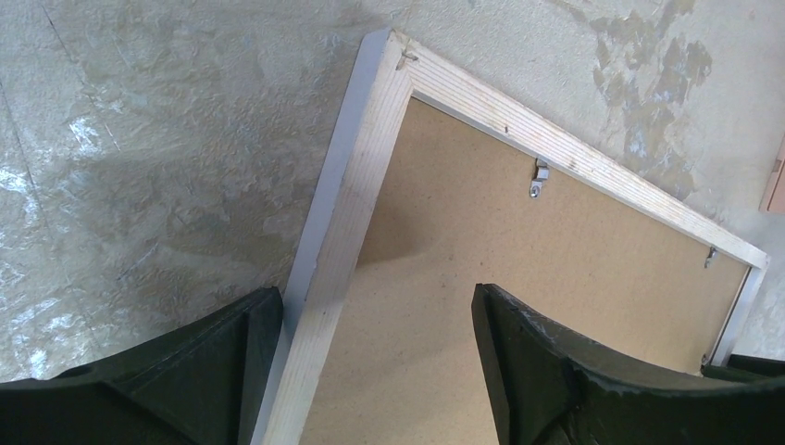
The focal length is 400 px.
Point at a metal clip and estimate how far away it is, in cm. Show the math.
Position in the image: (541, 175)
Edge pixels: (535, 197), (544, 161)
Size in pixels = sqrt((544 - 535)^2 + (197 - 161)^2) = 37 px
True size: about 1.8 cm
Distance from the camera = focal length * true size / size in pixels = 400 * 1.8 / 37 = 19.5 cm
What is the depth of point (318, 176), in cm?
14.9
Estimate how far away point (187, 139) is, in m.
0.125
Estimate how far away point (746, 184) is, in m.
0.345
